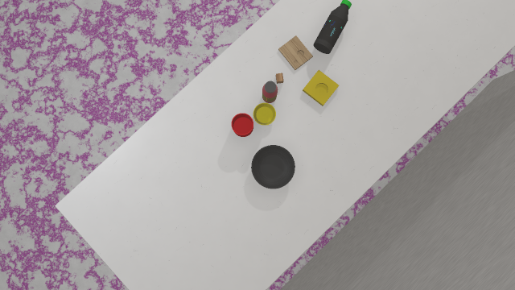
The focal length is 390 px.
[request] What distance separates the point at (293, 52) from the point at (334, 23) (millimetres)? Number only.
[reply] 140
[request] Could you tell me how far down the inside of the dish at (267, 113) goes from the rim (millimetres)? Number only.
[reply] 15
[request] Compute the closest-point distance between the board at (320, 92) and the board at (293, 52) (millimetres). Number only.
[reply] 42
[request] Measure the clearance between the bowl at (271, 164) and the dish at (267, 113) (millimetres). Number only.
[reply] 60
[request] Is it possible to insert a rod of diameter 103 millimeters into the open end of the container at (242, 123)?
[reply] No
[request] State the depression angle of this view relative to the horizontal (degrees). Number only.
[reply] 84
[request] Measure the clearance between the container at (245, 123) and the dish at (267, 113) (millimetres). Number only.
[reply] 8
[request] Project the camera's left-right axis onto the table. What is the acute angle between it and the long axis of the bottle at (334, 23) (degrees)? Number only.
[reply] 61
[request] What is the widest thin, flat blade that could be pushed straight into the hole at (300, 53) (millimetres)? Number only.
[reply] 21
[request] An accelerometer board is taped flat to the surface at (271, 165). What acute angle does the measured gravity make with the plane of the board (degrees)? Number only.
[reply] 90
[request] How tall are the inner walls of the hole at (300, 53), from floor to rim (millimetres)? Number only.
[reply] 7
